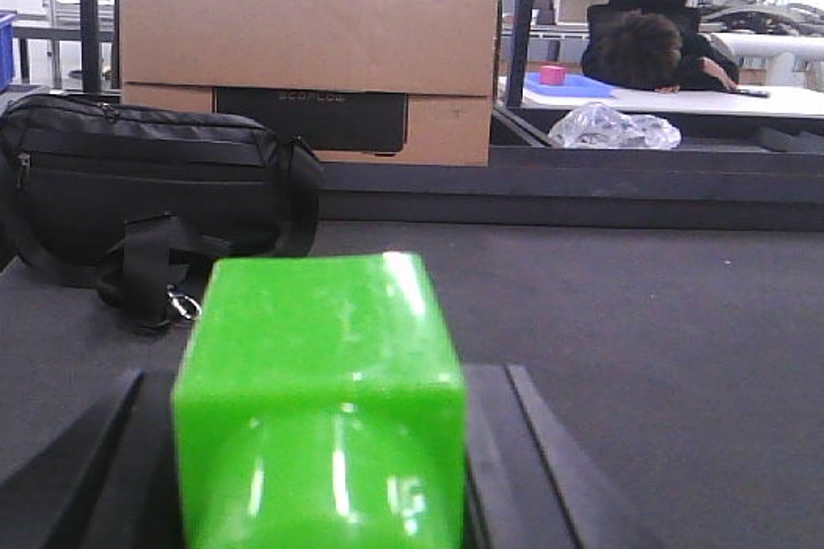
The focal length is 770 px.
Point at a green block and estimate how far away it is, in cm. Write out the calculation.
Location: (319, 389)
Edge pixels: (177, 434), (464, 430)
Size in the image = √((464 − 177)² + (434 − 430)²) = 287 px
Actual size ≈ 3.1 cm
Depth = focal length × actual size / size in the image = 770 × 3.1 / 287 = 8.3 cm
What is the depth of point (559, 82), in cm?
230.4
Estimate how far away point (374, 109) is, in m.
0.933
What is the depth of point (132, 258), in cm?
65.2
